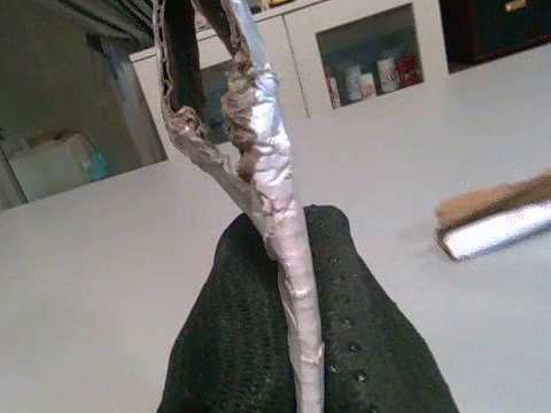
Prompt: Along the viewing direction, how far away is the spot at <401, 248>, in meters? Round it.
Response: The depth of the spot at <401, 248> is 0.31 m.

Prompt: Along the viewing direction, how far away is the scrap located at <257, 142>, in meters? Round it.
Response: The depth of the scrap located at <257, 142> is 0.07 m.

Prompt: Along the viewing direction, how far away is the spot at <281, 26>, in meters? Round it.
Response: The depth of the spot at <281, 26> is 1.05 m.

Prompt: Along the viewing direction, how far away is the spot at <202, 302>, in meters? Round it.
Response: The depth of the spot at <202, 302> is 0.07 m.

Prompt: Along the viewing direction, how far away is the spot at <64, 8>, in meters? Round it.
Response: The depth of the spot at <64, 8> is 1.20 m.

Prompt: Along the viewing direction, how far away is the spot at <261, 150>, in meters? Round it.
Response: The depth of the spot at <261, 150> is 0.07 m.

